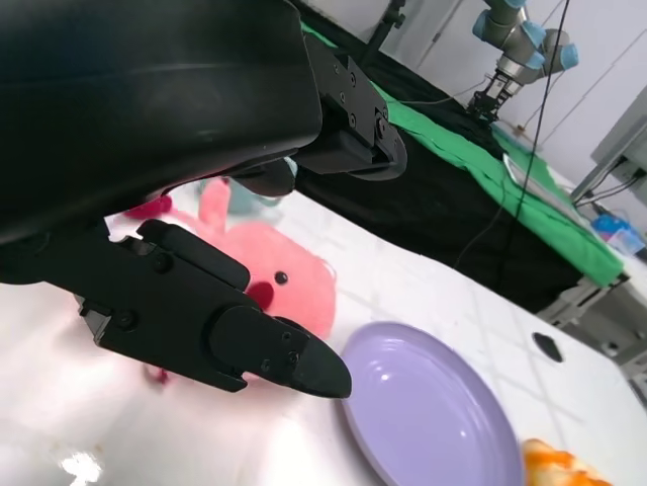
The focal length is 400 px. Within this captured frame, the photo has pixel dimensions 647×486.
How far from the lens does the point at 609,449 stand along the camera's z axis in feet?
1.71

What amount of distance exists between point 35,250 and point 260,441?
0.27m

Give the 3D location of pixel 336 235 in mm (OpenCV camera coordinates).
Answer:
(10, -11, 575)

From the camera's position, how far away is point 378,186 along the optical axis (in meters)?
0.90

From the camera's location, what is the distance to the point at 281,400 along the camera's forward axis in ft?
1.08

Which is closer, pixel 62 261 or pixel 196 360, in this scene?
pixel 62 261

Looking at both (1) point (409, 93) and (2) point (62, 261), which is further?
(1) point (409, 93)

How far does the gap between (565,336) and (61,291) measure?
77.8 centimetres

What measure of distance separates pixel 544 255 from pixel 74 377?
3.181 feet

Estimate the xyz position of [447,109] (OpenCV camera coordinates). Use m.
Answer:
(0.356, -0.401, 1.202)

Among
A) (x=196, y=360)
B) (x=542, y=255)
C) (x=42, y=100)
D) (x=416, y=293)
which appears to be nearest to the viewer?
(x=42, y=100)

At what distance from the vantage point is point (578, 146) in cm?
177.8

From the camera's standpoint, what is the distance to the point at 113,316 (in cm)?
7.8

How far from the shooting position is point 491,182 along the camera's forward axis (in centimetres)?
89.9

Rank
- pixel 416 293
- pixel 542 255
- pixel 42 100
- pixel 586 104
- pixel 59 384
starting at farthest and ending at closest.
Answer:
pixel 586 104
pixel 542 255
pixel 416 293
pixel 59 384
pixel 42 100

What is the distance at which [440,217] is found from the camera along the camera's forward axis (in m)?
0.91

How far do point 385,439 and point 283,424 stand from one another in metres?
0.10

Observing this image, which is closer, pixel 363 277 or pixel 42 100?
pixel 42 100

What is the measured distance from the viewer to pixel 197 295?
0.299ft

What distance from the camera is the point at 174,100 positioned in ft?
0.20

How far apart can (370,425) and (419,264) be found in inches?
13.13

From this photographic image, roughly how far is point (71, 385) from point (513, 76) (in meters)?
1.30

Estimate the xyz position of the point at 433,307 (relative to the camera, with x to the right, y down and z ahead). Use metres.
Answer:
(0.146, 0.090, 0.564)
